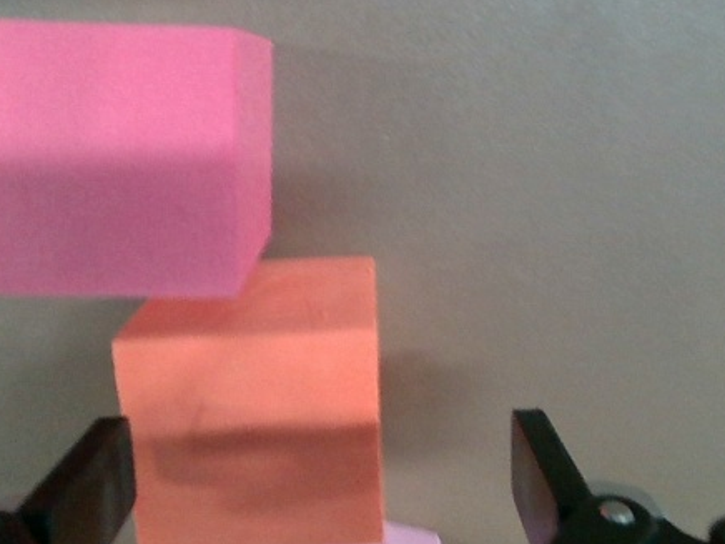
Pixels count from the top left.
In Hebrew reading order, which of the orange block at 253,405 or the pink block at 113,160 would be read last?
The pink block.
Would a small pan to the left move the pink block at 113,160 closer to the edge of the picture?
No.
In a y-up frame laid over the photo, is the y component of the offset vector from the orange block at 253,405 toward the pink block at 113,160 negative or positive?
Positive.
